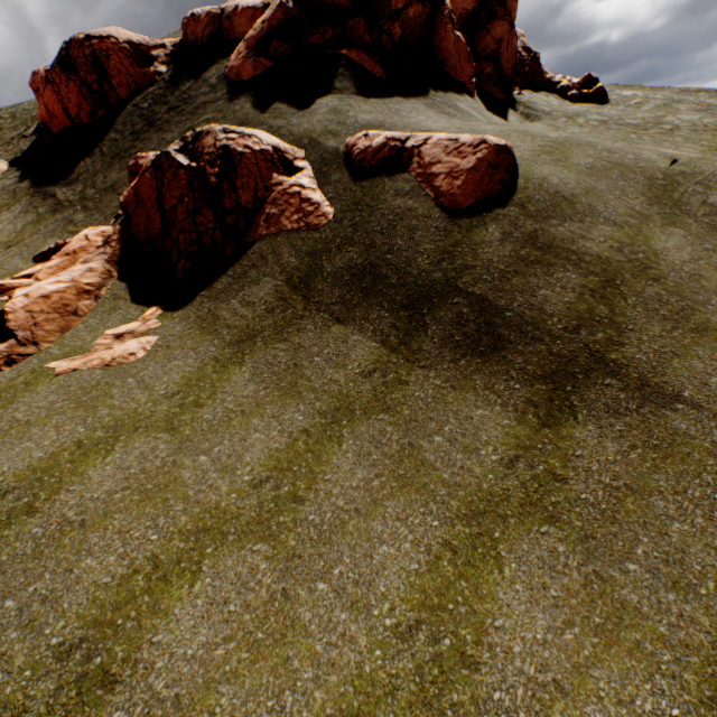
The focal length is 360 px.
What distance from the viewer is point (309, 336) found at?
8.49 meters

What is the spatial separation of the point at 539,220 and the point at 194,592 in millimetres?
10339

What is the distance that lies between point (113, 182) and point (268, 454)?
14.9 m

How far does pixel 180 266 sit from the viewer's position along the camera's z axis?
1041 centimetres

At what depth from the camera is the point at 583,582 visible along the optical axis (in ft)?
16.2

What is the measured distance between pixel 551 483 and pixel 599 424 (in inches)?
59.5

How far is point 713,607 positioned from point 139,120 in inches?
916

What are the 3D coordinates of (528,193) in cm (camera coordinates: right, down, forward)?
(443, -431, 936)

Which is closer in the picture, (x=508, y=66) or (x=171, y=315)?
(x=171, y=315)

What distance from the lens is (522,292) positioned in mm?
7875

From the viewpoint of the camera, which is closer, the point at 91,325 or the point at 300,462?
the point at 300,462

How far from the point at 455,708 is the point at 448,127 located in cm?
1523

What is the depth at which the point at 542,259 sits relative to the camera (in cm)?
831

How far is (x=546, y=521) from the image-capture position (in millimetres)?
5469

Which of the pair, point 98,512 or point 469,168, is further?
point 469,168

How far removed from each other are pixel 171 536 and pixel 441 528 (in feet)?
13.7

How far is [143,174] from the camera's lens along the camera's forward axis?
11.5 meters

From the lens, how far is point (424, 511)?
5707 millimetres

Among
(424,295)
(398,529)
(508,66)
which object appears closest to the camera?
(398,529)

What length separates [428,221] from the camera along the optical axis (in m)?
9.32

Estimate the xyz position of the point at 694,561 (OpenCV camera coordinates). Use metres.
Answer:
(4.64, 2.81, 4.96)

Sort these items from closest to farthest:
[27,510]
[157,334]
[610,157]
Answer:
[27,510]
[157,334]
[610,157]

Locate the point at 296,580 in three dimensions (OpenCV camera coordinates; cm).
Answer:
(-88, 313, 505)
